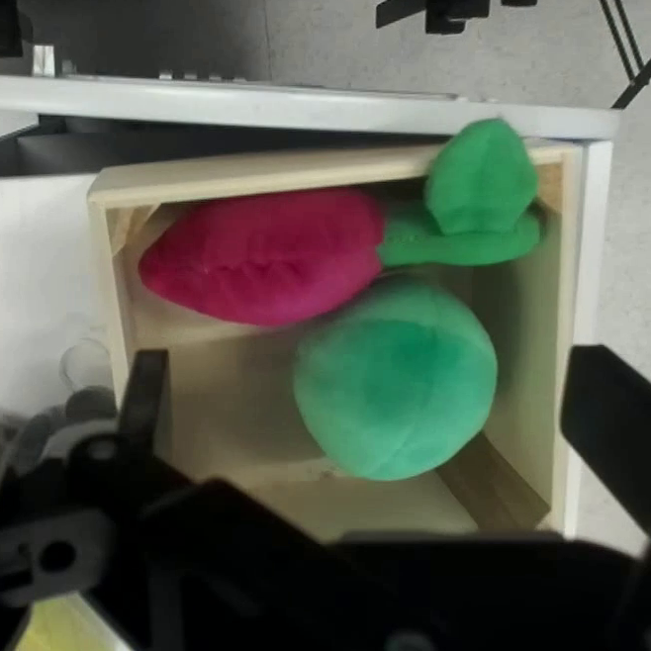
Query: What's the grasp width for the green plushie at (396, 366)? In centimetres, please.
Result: That'd be about 6 cm.
